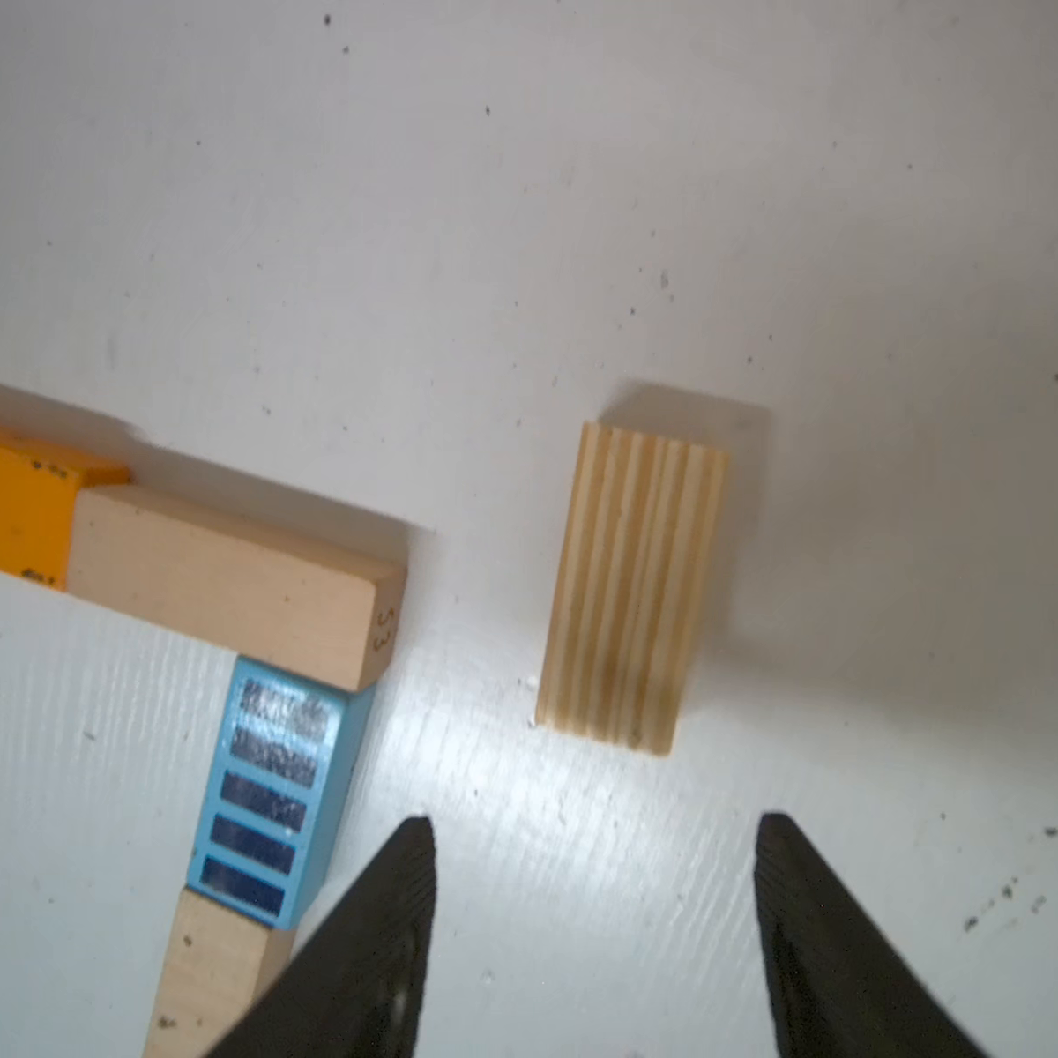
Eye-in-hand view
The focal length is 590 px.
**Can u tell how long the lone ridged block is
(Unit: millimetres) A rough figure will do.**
62

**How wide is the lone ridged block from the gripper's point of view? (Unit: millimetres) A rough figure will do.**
31

